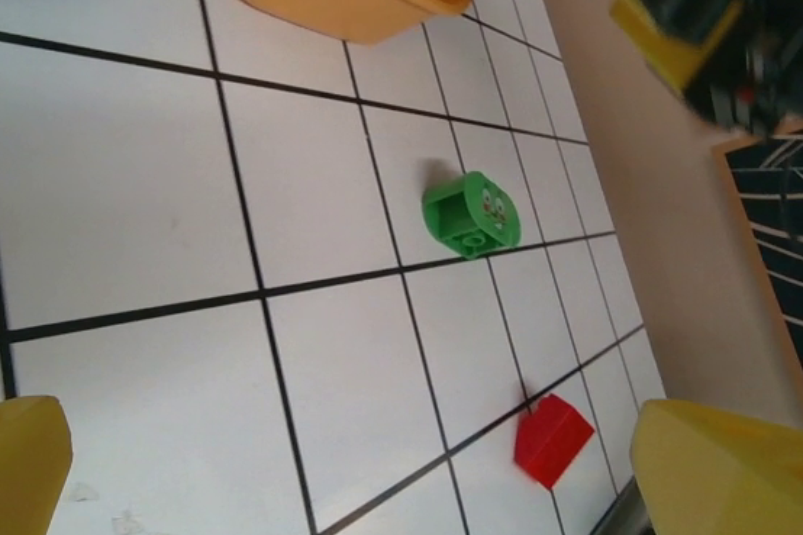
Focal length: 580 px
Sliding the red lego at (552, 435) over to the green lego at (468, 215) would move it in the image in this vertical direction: up.
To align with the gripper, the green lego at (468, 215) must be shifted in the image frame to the left.
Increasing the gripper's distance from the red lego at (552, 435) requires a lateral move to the left.
